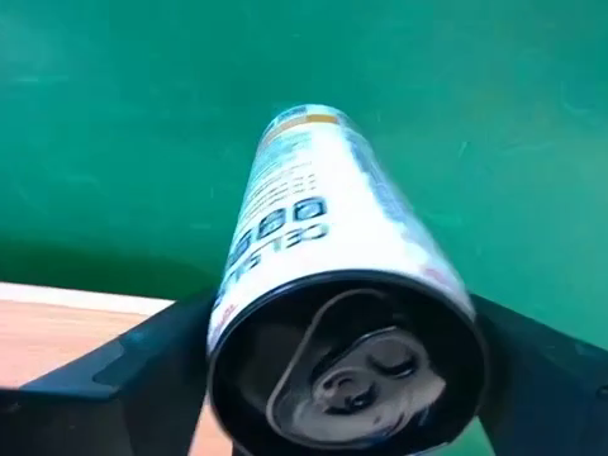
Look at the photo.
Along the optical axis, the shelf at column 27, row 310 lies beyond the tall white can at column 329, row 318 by 113 millimetres.
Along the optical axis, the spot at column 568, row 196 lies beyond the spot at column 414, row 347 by 153 millimetres.
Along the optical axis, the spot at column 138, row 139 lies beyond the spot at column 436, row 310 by 125 millimetres.
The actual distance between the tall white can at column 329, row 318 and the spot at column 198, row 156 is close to 155 millimetres.
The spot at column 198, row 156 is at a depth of 215 millimetres.
